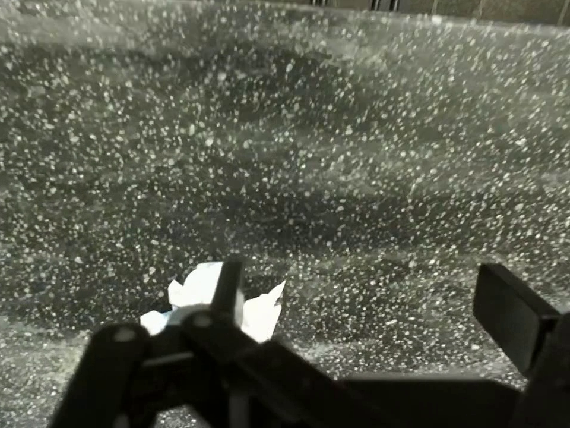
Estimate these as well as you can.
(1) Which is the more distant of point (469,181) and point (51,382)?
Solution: Point (51,382).
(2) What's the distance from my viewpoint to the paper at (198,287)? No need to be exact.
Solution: It's roughly 0.24 metres from the lens.
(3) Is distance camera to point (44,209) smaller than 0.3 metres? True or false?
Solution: True
